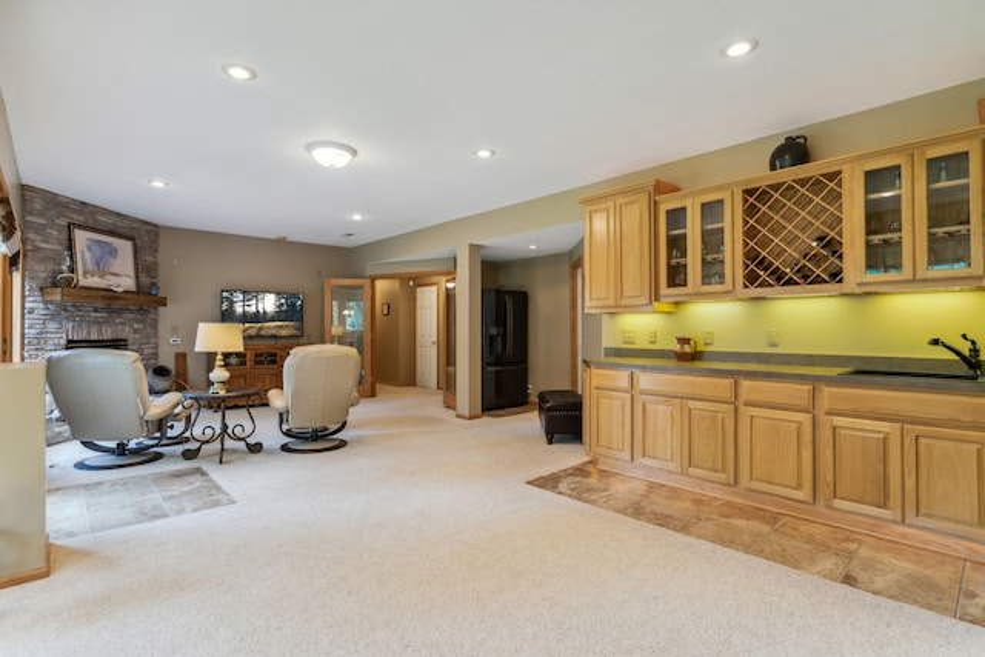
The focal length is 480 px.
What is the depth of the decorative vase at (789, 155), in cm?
342.4
